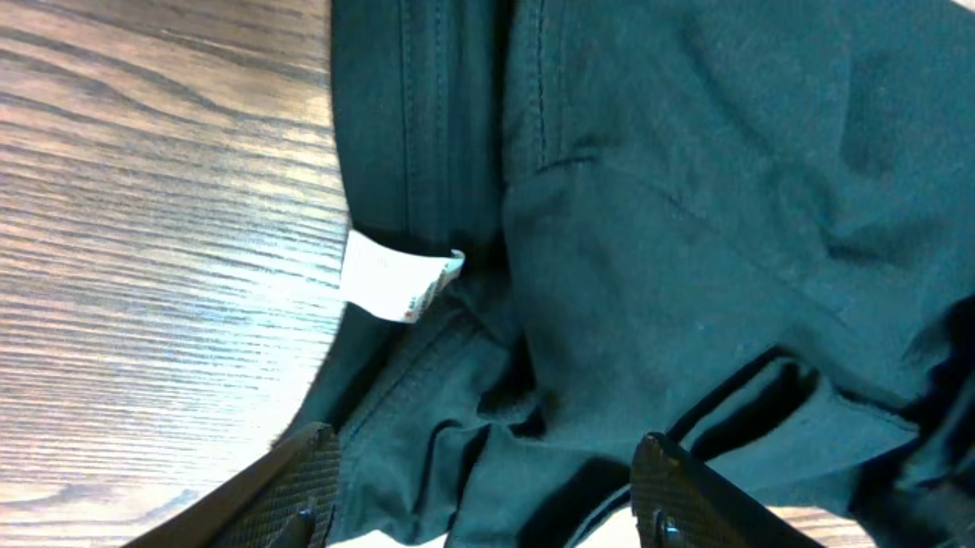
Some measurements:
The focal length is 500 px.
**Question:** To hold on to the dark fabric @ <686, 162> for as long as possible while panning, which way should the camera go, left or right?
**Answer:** right

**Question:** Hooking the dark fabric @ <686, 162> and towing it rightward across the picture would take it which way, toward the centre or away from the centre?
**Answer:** away from the centre

